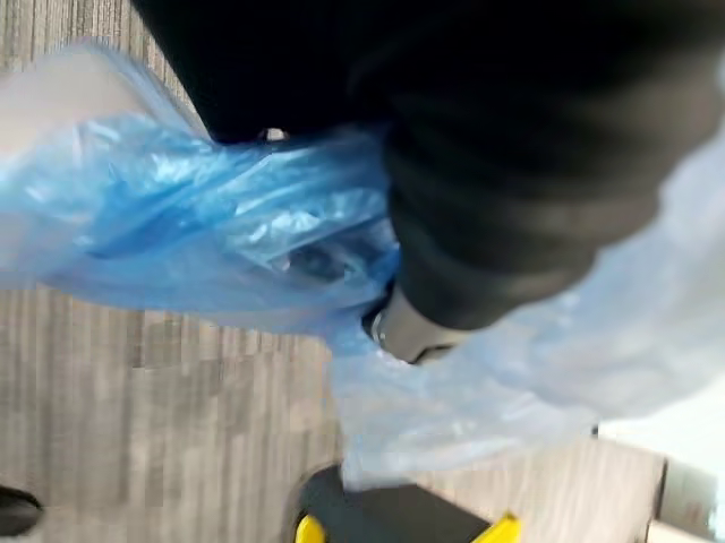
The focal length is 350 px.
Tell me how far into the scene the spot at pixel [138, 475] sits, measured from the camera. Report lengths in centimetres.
Relative to the camera, the spot at pixel [138, 475] sits at a depth of 61.3 cm.
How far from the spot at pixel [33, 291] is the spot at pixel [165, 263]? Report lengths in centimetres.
The spot at pixel [165, 263] and the spot at pixel [33, 291] are 57.7 cm apart.
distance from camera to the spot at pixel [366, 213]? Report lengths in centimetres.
Relative to the camera, the spot at pixel [366, 213] sits at a depth of 8.2 cm.
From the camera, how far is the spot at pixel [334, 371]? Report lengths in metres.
From the viewpoint of this photo, the spot at pixel [334, 371] is 0.143 m away.
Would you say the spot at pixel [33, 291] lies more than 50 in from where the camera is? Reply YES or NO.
NO
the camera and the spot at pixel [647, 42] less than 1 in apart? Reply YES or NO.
NO
